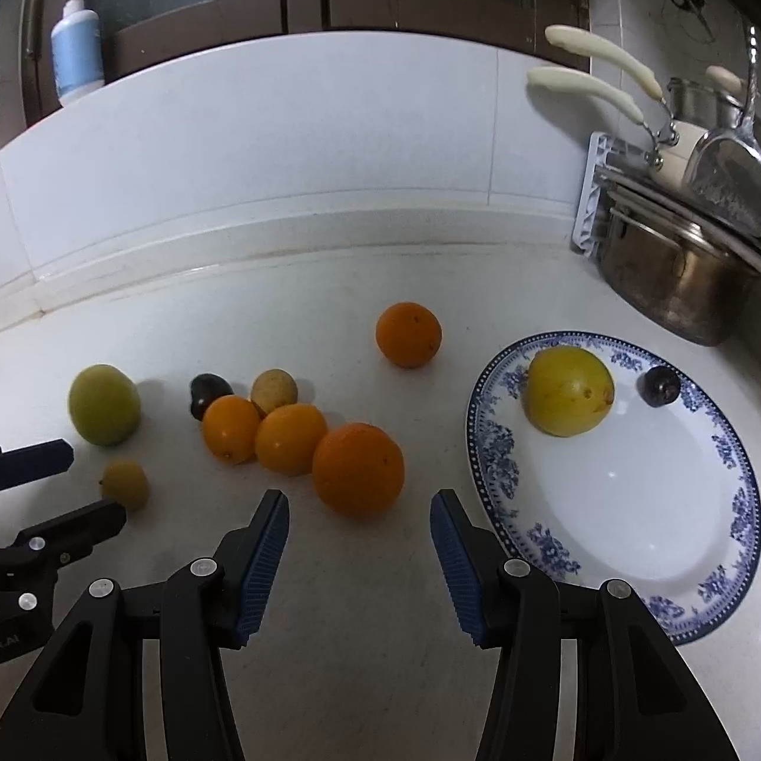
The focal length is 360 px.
The large round orange at (359, 464) less wide than 2.6 centimetres? no
How long would a straight line from the blue-and-white patterned ceramic plate at (649, 499) to the large round orange at (359, 464) be, in centimeters? about 16.0 centimetres
what depth is the large round orange at (359, 464) at
(in centimeters) about 13.7 centimetres
